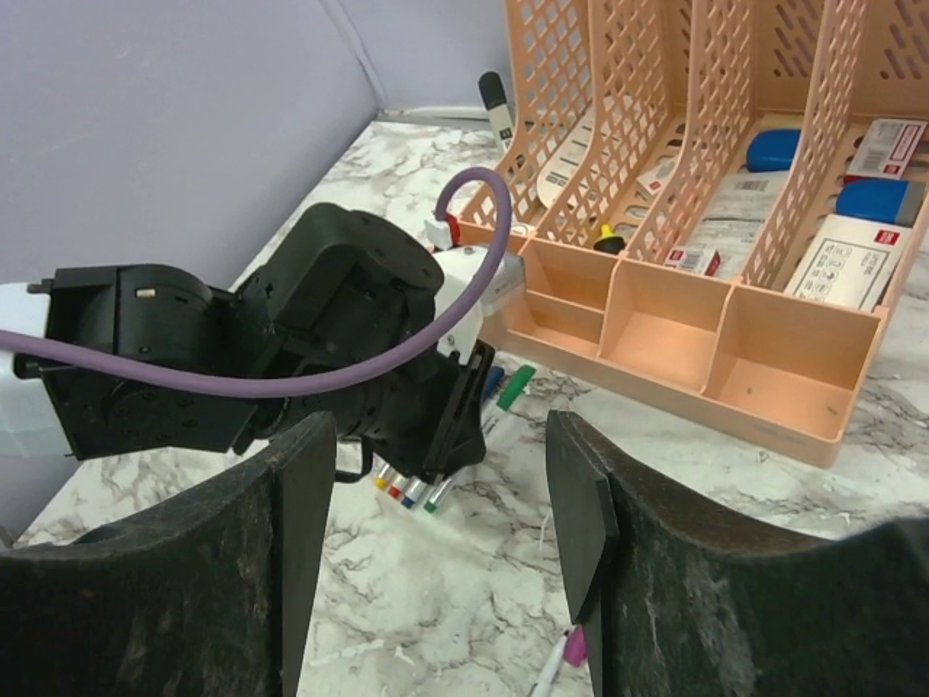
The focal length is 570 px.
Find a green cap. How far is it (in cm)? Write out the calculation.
Pixel: (520, 378)
Edges: (501, 408), (529, 366)
Size in the image = √((529 − 501)² + (408 − 366)²) = 50 px
True size ≈ 4.2 cm
Depth = focal length × true size / size in the image = 570 × 4.2 / 50 = 47.9 cm
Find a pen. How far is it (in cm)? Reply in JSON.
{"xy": [549, 671], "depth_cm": 36.2}
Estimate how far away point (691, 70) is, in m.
0.41
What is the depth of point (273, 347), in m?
0.25
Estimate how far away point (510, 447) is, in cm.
46.1
